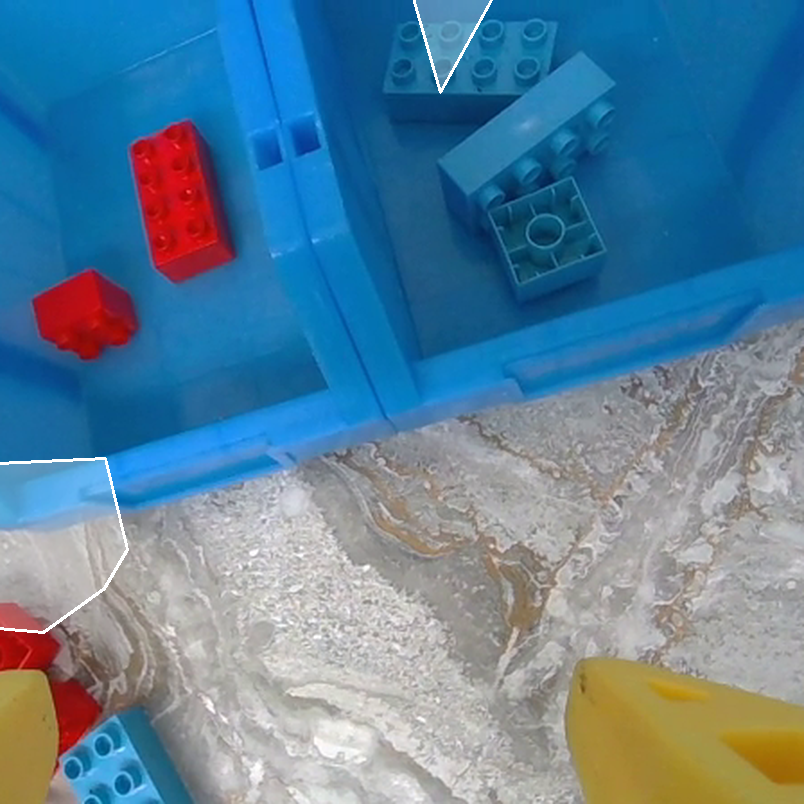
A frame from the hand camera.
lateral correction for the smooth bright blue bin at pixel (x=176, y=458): left 4.4cm
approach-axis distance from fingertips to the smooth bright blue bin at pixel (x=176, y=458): 14.7cm
